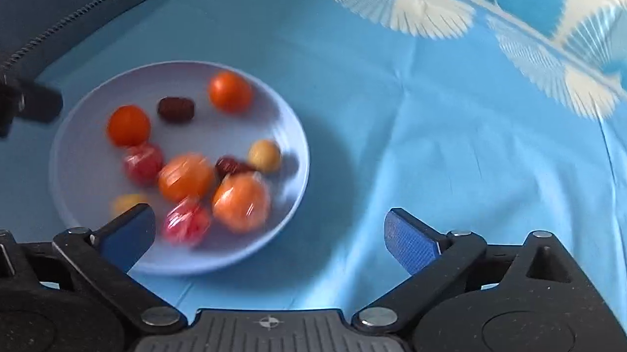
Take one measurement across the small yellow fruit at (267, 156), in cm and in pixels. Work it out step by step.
Actual size ≈ 2.5 cm
Endpoints: (248, 152), (281, 160)
Size in the image = √((281 − 248)² + (160 − 152)²) = 34 px
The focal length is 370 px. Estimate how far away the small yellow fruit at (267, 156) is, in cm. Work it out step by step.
Depth = focal length × actual size ÷ size in the image = 370 × 2.5 ÷ 34 = 27.2 cm
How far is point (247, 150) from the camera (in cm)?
29.0
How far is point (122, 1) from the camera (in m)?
0.41
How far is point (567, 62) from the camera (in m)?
0.45
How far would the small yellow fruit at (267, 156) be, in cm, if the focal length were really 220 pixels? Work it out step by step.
Depth = focal length × actual size ÷ size in the image = 220 × 2.5 ÷ 34 = 16.2 cm
